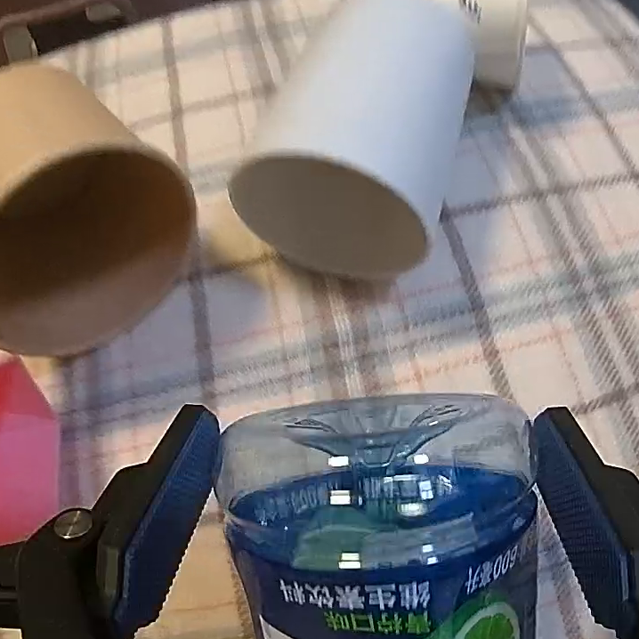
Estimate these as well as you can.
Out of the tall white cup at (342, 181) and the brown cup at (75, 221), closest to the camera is the tall white cup.
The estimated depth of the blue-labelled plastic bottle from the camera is three inches.
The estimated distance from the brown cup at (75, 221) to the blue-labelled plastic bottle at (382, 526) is eight inches.
